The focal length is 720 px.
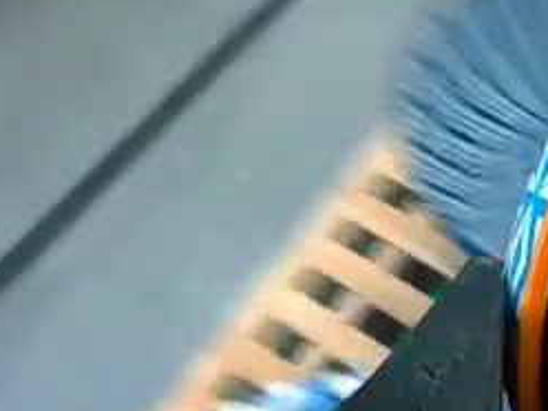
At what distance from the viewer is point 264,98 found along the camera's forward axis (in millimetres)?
1562

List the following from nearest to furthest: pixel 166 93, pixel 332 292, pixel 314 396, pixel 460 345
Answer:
pixel 460 345 < pixel 314 396 < pixel 332 292 < pixel 166 93

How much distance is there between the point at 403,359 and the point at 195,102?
1.565 meters

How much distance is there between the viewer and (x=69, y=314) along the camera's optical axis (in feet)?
4.824

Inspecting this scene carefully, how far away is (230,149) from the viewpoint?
1.528m

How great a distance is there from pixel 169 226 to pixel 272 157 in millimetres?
239

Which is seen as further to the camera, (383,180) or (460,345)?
(383,180)

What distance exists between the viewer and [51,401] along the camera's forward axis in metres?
1.405

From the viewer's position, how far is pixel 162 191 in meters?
1.534

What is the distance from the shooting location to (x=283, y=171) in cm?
146.6

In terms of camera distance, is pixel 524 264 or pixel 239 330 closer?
pixel 524 264

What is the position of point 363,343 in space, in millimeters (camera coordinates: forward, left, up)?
(290, -36, -55)

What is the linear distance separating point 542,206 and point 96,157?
1.581m

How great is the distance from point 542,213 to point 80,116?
1.667 metres

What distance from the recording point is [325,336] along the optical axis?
29.7 centimetres

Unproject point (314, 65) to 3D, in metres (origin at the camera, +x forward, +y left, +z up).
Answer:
(1.561, -0.091, 0.303)

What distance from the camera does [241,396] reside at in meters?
0.295

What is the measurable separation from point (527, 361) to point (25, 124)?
174.1 cm

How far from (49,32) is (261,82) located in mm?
572

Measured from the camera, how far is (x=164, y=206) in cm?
151.6

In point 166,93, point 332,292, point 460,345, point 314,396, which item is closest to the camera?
point 460,345

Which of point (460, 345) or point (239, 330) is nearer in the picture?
point (460, 345)

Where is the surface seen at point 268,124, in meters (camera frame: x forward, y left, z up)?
(1.528, 0.006, 0.168)
